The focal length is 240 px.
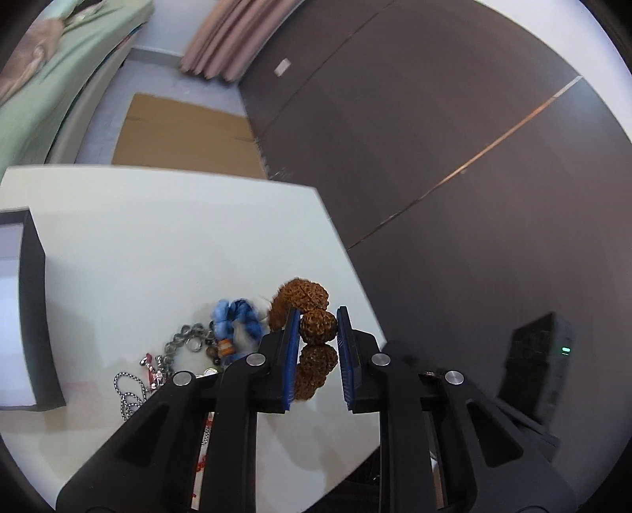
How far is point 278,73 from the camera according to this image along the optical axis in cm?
102.3

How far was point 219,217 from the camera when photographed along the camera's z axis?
0.793 feet

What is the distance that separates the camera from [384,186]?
0.68 meters

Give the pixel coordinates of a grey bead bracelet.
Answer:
(186, 339)

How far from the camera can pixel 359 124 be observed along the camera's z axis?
72.7cm

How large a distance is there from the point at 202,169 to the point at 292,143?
0.39 meters

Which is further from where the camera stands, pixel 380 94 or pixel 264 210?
pixel 380 94

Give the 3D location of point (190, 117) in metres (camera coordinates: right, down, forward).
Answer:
(-0.606, -0.659, 0.920)

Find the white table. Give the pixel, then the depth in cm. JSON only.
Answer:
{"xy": [158, 245], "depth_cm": 18.2}

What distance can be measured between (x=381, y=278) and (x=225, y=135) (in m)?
0.96

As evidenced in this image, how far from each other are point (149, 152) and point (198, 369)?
889 mm

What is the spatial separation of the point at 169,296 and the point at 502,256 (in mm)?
638

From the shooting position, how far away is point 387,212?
0.68m

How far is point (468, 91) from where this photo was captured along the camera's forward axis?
0.47m

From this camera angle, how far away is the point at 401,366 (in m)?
0.07

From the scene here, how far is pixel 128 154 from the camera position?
625mm

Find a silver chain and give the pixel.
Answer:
(126, 395)

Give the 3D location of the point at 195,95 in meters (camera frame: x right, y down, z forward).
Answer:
(-0.673, -0.887, 1.022)

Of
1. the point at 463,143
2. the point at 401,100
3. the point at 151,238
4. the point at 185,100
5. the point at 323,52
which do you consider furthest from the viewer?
the point at 185,100

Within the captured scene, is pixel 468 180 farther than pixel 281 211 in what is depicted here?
Yes

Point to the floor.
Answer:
[102,135]
